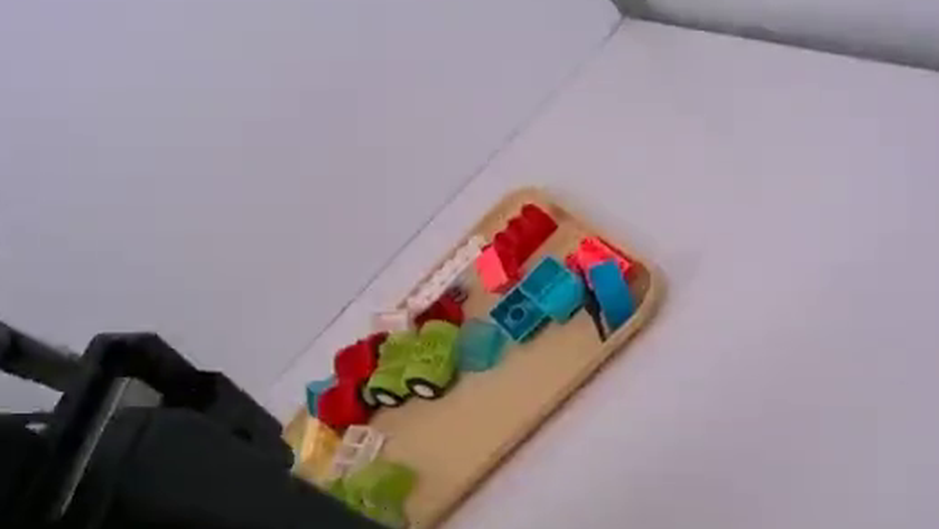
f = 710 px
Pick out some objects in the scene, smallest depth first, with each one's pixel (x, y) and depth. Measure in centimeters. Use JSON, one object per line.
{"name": "blue toy block", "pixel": [607, 284], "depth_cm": 44.9}
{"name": "blue toy block", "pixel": [551, 286], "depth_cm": 50.4}
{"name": "red toy block", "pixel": [591, 251], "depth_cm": 50.9}
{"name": "blue toy block", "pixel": [517, 315], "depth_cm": 52.2}
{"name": "blue toy block", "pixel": [481, 343], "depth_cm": 54.0}
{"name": "red toy block", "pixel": [497, 273], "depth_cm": 55.1}
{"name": "green toy car", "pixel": [432, 367], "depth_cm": 55.4}
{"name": "red toy block", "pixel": [529, 228], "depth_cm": 58.3}
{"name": "green toy car", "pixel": [385, 387], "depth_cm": 58.8}
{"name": "white toy block", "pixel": [360, 445], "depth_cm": 59.2}
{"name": "red toy block", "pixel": [448, 309], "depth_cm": 60.1}
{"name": "red toy block", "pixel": [342, 407], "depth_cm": 62.0}
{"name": "red toy block", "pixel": [356, 361], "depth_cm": 64.4}
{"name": "white toy block", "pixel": [390, 322], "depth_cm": 65.7}
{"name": "white toy block", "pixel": [445, 277], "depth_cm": 65.9}

